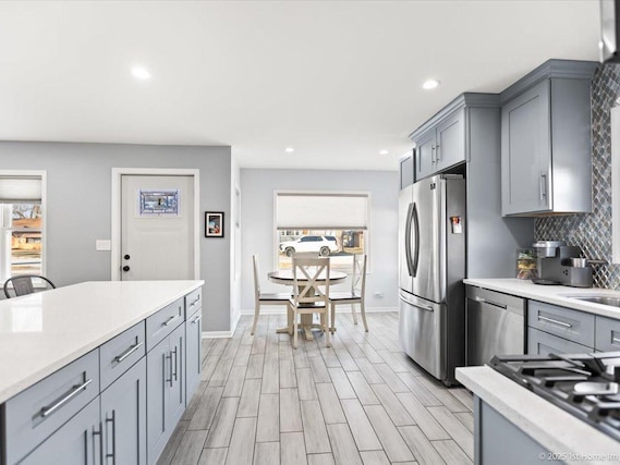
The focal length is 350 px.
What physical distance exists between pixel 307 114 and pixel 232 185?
5.39 feet

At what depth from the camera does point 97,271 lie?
437cm

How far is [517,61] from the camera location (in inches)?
95.0

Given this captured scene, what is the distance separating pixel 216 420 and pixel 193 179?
120 inches

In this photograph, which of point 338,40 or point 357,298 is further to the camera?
point 357,298

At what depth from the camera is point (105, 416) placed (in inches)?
48.9

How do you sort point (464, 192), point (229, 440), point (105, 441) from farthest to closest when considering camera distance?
1. point (464, 192)
2. point (229, 440)
3. point (105, 441)

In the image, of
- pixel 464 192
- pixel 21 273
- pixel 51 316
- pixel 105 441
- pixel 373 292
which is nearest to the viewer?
pixel 105 441

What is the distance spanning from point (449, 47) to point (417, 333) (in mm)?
2364

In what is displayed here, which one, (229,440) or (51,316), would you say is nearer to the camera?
(51,316)

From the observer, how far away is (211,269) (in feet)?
14.6

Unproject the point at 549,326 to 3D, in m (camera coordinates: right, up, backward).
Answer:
(1.40, -0.55, -2.05)

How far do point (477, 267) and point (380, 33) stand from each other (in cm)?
195

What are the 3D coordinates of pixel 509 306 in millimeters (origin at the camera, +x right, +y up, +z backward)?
(1349, -500, -2377)

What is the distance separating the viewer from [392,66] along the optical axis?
2479mm

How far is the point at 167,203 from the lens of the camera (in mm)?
4510

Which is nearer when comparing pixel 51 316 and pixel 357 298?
pixel 51 316

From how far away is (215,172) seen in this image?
4.48 meters

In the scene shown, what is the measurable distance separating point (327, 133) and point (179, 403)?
3024mm

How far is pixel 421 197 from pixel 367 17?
5.53 feet

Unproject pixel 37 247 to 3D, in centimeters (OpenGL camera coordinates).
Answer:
(-349, -19, -443)

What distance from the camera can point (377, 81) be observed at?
269cm

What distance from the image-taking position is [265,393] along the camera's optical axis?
9.11 feet
